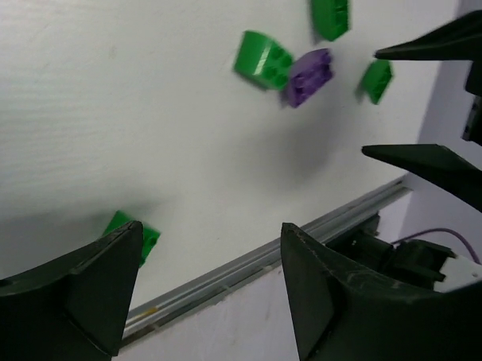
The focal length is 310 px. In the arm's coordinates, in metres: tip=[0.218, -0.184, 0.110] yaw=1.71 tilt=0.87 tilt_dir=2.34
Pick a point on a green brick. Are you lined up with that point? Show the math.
Green brick: pixel (331, 13)
Spot straight below the gripper: (114, 175)
Error right in the picture ≈ 0.211 m
Error up in the picture ≈ 0.111 m
Picture right, in the arm's axes = (cos(yaw), sin(yaw)) = (cos(1.71), sin(1.71)) = (-0.139, 0.990)
Picture up, in the arm's axes = (-sin(yaw), cos(yaw)) = (-0.990, -0.139)
Move = error right × picture right + error up × picture up = 0.211 × (-0.139, 0.990) + 0.111 × (-0.990, -0.139) = (-0.139, 0.193) m
Goal = tip + move = (0.218, -0.184) + (-0.139, 0.193) = (0.079, 0.009) m
Distance to move = √((-0.139)² + 0.193²) = 0.238 m
Lined up (within 0.02 m)? 0.238 ≥ 0.02, so no
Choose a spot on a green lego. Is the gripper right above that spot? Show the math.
Green lego: pixel (263, 61)
Spot straight below the gripper: (114, 175)
Error right in the picture ≈ 0.126 m
Error up in the picture ≈ 0.071 m
Picture right, in the arm's axes = (cos(yaw), sin(yaw)) = (cos(1.71), sin(1.71)) = (-0.139, 0.990)
Picture up, in the arm's axes = (-sin(yaw), cos(yaw)) = (-0.990, -0.139)
Move = error right × picture right + error up × picture up = 0.126 × (-0.139, 0.990) + 0.071 × (-0.990, -0.139) = (-0.088, 0.115) m
Goal = tip + move = (0.218, -0.184) + (-0.088, 0.115) = (0.130, -0.069) m
Distance to move = √((-0.088)² + 0.115²) = 0.145 m
Lined up (within 0.02 m)? 0.145 ≥ 0.02, so no
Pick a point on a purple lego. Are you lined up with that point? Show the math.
Purple lego: pixel (309, 71)
Spot straight below the gripper: (114, 175)
Error right in the picture ≈ 0.193 m
Error up in the picture ≈ 0.061 m
Picture right, in the arm's axes = (cos(yaw), sin(yaw)) = (cos(1.71), sin(1.71)) = (-0.139, 0.990)
Picture up, in the arm's axes = (-sin(yaw), cos(yaw)) = (-0.990, -0.139)
Move = error right × picture right + error up × picture up = 0.193 × (-0.139, 0.990) + 0.061 × (-0.990, -0.139) = (-0.087, 0.183) m
Goal = tip + move = (0.218, -0.184) + (-0.087, 0.183) = (0.131, -0.001) m
Distance to move = √((-0.087)² + 0.183²) = 0.203 m
Lined up (within 0.02 m)? 0.203 ≥ 0.02, so no
